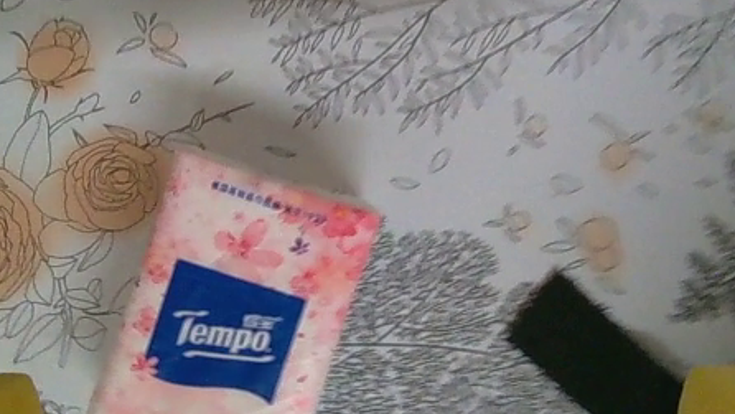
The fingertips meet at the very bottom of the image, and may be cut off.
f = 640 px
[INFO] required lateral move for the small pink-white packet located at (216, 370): Left
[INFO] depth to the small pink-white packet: 155 mm
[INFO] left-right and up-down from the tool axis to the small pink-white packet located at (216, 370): 34 mm left, then 40 mm down
